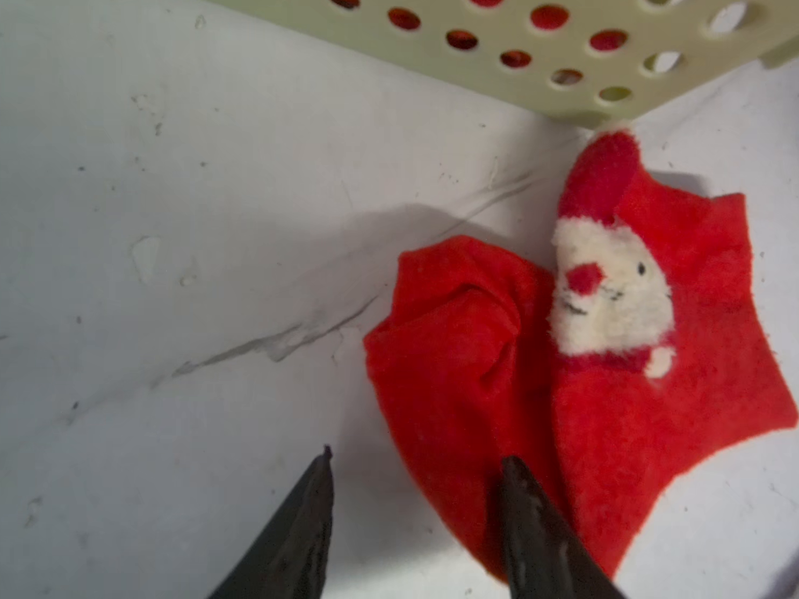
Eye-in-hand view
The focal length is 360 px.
Determine the axial distance between the fingertips and the small red Santa sock at (612, 345).
Answer: 0.5 inches
What planar nudge makes the fingers point straight at the small red Santa sock at (612, 345)?
(A) left by 1.9 inches; down by 1.1 inches
(B) left by 1.9 inches; up by 1.1 inches
(C) right by 1.9 inches; down by 1.1 inches
(D) right by 1.9 inches; up by 1.1 inches
Answer: (D)
